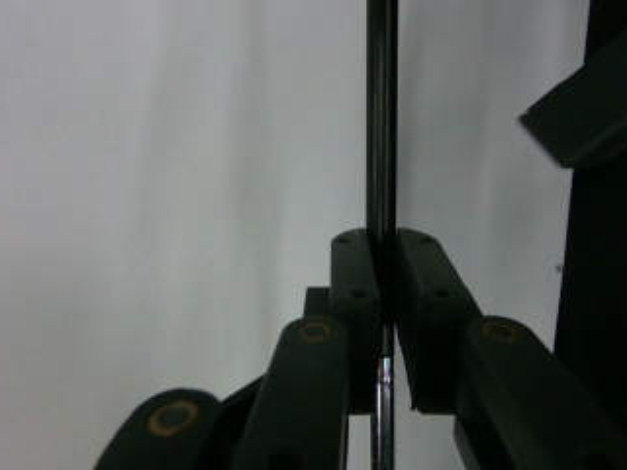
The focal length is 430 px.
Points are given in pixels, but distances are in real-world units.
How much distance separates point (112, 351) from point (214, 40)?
0.127 meters

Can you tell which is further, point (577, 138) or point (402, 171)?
point (402, 171)

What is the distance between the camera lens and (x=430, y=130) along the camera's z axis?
0.562 feet

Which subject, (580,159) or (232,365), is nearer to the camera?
(580,159)

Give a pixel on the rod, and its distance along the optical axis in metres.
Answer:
(381, 126), 0.092 metres

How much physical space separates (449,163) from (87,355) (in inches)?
6.31

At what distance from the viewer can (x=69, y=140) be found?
0.168 m

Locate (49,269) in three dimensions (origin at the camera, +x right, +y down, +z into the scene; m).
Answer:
(-0.099, 0.013, 0.167)

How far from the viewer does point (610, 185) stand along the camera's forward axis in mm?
173

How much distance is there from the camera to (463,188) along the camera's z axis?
17.1cm

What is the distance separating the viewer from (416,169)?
171 millimetres

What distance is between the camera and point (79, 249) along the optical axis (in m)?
0.168

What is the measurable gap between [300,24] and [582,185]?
0.445 ft

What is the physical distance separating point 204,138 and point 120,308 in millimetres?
73

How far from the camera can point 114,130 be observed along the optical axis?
168 mm

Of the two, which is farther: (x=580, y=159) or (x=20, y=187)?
(x=20, y=187)

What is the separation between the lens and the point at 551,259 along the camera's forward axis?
17.2 centimetres

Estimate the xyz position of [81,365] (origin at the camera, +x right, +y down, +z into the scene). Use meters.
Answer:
(-0.087, 0.049, 0.167)
